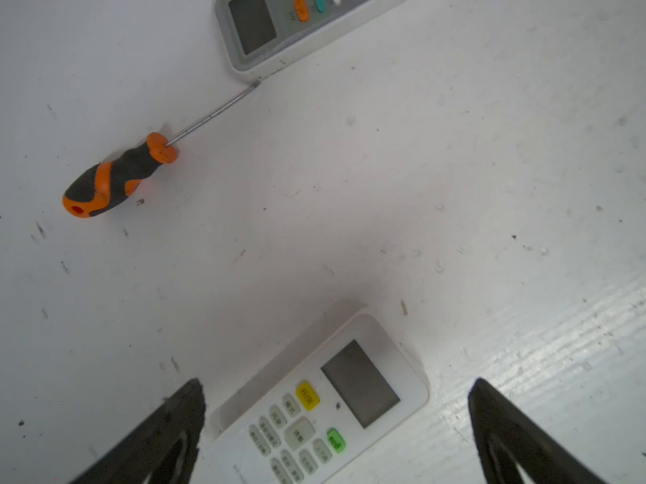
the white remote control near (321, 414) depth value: 149mm
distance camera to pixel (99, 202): 185mm
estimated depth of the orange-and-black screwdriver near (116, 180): 182mm
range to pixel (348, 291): 161mm
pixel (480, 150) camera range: 141mm
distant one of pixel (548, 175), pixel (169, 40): pixel (169, 40)
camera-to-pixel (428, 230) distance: 148mm
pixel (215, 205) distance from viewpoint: 185mm
